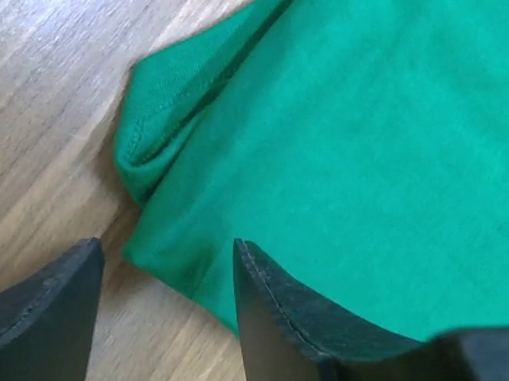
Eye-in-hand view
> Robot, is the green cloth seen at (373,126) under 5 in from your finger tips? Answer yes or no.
yes
